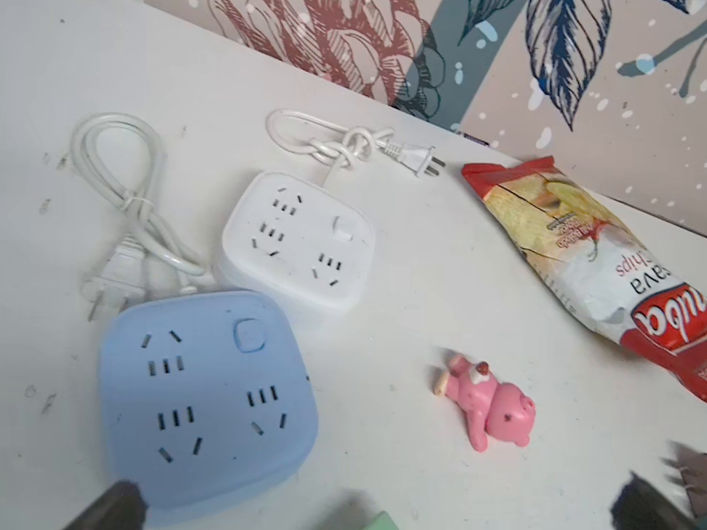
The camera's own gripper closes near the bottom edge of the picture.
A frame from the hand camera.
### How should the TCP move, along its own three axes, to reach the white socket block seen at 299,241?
Left: 4.7 centimeters, then down: 6.8 centimeters, then forward: 22.4 centimeters.

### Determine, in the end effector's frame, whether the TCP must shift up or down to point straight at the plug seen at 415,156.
Down.

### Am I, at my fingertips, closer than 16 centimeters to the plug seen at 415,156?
No.

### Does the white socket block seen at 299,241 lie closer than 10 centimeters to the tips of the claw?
No.

